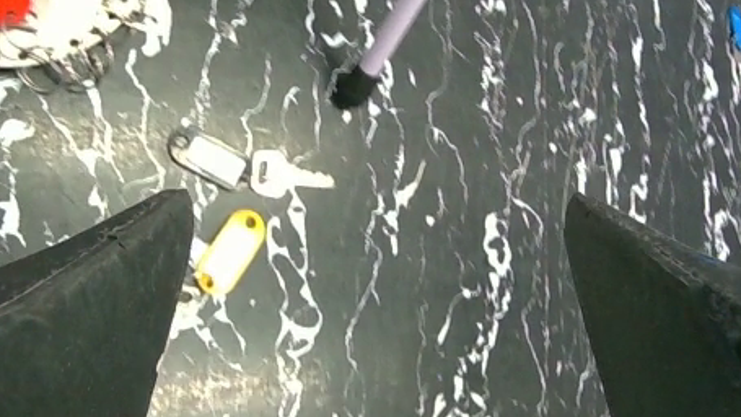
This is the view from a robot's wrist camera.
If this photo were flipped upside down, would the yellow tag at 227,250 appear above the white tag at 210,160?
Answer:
yes
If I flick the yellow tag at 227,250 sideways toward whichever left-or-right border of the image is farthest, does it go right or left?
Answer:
right
